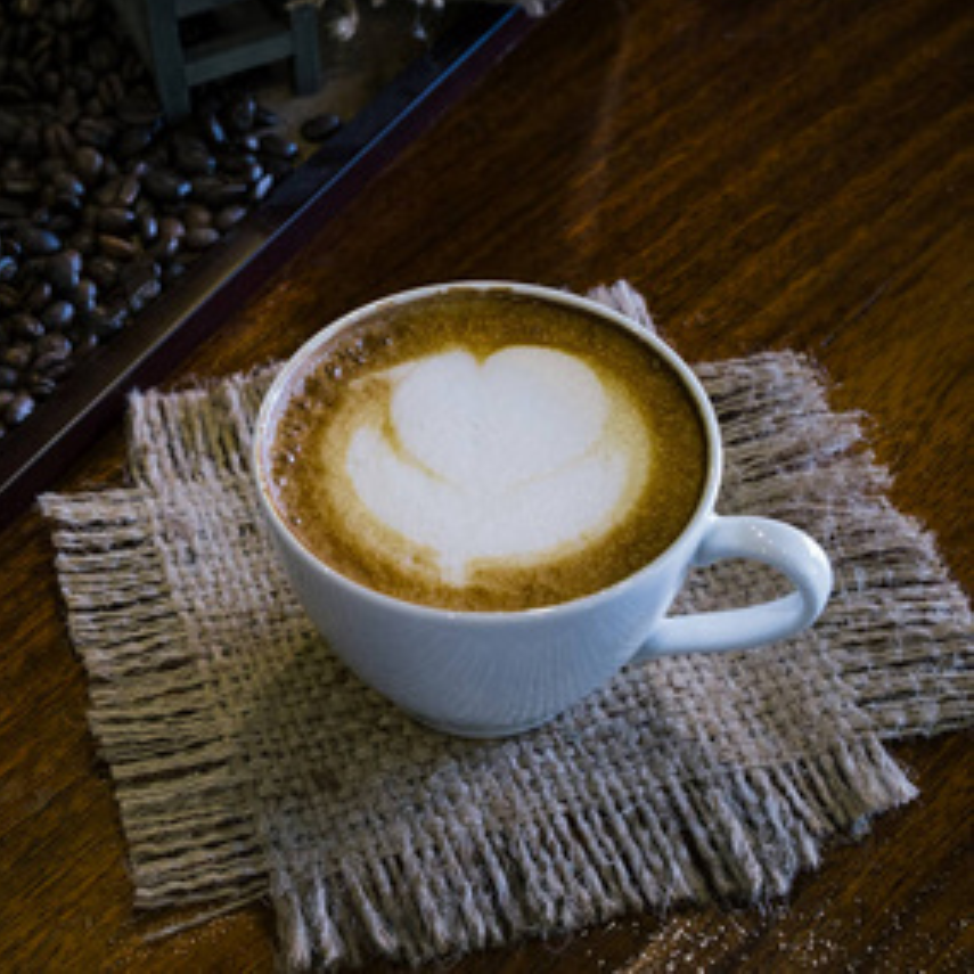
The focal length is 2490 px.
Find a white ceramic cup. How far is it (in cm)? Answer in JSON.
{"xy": [541, 637], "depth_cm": 50.2}
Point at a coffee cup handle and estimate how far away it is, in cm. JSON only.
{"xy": [756, 616], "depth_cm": 52.2}
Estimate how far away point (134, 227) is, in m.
0.691
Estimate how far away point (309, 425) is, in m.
0.548
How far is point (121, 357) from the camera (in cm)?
64.4
